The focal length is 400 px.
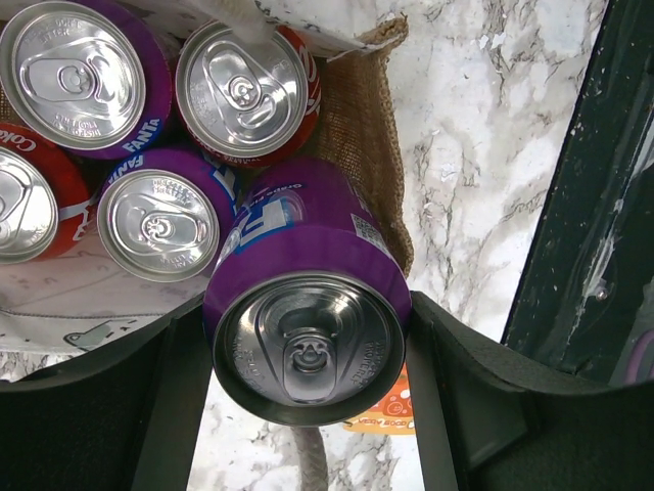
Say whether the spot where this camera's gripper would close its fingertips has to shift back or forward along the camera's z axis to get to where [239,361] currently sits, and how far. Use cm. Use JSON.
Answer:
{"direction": "back", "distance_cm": 3.4}

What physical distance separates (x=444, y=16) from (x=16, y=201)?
0.270 metres

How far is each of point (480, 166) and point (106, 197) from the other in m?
0.256

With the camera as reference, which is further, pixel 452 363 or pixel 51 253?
pixel 51 253

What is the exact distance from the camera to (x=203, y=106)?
0.543 feet

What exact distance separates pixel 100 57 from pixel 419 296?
151 mm

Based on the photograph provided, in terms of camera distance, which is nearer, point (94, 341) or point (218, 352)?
point (218, 352)

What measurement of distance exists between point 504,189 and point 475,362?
269mm

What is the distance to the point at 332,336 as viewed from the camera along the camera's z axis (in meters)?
0.112

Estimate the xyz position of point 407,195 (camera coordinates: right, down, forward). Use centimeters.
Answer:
(5.9, -4.3, 31.1)

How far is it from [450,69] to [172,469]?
0.285 metres

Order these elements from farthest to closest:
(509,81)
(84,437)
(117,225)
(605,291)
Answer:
(605,291) → (509,81) → (117,225) → (84,437)

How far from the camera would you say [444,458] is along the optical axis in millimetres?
95

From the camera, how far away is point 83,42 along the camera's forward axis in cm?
15.3

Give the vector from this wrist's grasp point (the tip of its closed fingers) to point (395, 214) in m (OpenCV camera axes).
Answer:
(0.032, -0.033, 0.005)

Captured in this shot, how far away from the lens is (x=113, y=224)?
18.0 centimetres

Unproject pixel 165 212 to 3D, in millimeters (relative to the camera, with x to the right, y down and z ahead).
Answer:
(-74, -17, 179)

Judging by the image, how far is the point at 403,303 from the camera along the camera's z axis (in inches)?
4.67

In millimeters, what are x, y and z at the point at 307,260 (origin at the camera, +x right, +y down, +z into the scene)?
(-6, 2, 107)

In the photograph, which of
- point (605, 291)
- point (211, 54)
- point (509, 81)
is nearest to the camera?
point (211, 54)

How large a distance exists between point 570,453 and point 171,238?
172 mm

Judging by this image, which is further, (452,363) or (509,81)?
(509,81)

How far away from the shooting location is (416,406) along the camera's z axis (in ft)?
0.406

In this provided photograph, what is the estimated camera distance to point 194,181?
0.178 m

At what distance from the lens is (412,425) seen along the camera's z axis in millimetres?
381

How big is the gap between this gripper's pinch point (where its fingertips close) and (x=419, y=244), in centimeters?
19.6

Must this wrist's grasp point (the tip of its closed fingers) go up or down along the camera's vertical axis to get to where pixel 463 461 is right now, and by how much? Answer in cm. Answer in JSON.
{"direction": "down", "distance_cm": 2.5}
